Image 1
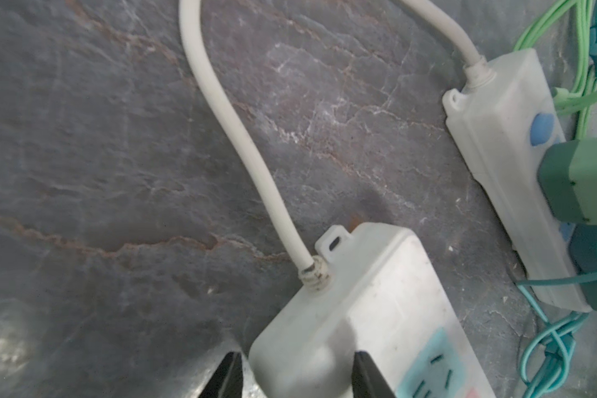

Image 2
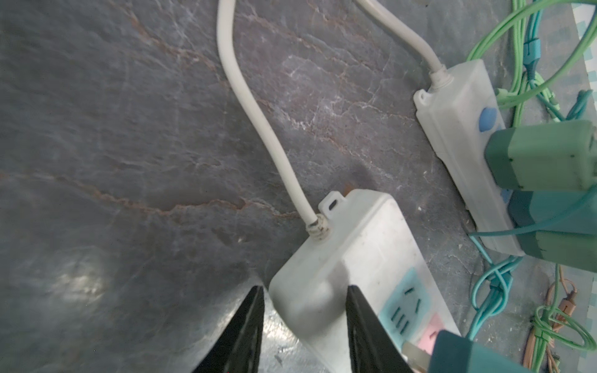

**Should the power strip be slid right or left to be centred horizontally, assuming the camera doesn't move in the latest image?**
Left.

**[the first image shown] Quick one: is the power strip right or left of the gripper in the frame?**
Right.

